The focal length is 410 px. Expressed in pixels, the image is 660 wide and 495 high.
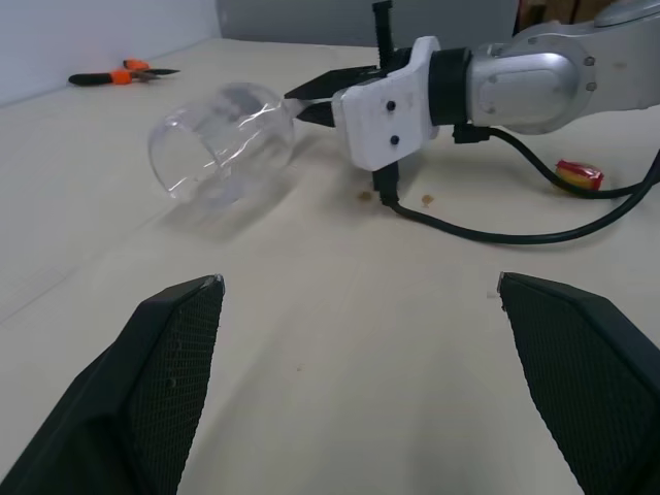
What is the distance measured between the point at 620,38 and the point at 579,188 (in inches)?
3.88

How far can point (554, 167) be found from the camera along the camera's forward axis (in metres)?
0.33

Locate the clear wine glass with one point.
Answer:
(222, 139)

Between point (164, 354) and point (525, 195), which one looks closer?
point (164, 354)

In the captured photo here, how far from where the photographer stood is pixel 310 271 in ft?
0.81

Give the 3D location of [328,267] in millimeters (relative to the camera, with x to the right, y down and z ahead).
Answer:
(-1, 11, 247)

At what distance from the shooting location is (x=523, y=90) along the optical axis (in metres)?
0.24

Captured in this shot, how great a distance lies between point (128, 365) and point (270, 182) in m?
0.28

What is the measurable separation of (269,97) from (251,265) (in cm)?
12.5

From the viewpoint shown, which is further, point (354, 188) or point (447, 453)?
point (354, 188)

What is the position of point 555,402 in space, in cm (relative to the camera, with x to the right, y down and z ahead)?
(4.4, 3.0, 7.9)

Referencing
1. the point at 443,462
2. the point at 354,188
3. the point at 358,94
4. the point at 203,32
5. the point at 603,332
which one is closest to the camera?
the point at 603,332

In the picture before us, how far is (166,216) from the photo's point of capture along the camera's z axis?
0.30m

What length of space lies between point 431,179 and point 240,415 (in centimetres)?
22.8

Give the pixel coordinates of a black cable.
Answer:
(536, 238)

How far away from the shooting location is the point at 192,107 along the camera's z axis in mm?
274

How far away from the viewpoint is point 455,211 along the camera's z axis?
0.933 feet

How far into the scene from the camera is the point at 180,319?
76mm

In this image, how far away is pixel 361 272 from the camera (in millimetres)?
241
